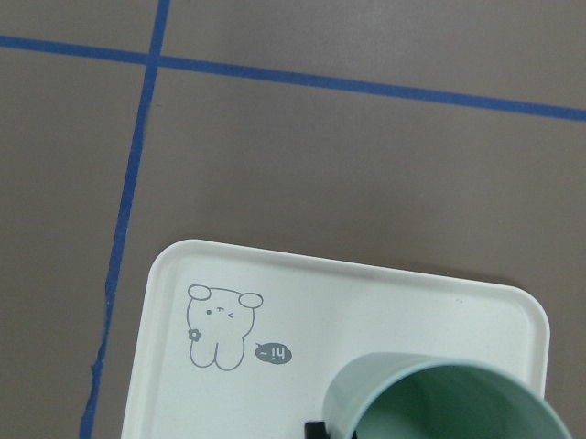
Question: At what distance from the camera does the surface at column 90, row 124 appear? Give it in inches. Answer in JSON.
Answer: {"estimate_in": 13.9}

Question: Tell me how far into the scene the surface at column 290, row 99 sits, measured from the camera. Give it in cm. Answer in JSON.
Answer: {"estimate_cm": 35.1}

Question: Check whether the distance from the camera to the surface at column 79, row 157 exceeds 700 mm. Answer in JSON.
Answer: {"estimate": false}

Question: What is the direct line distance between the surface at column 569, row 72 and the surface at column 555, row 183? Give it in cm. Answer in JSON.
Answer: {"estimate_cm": 9.4}

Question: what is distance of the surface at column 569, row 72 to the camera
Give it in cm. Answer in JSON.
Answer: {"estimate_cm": 34.8}

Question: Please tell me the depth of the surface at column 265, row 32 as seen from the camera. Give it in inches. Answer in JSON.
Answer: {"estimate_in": 14.0}

